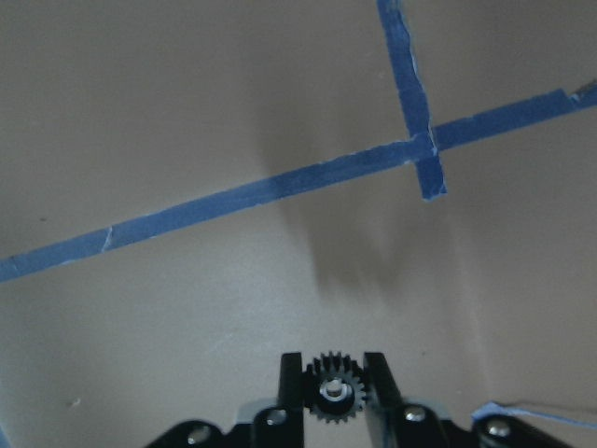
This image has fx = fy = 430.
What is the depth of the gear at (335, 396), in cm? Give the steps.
True size: about 2.4 cm
Opposite edges: (335, 354), (335, 423)
Size in the image = 423 - 354 = 69 px
Distance from the camera = focal length * true size / size in the image = 430 * 2.4 / 69 = 15.0 cm
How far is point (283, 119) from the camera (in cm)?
17.2
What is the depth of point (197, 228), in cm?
18.6
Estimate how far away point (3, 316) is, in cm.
20.4
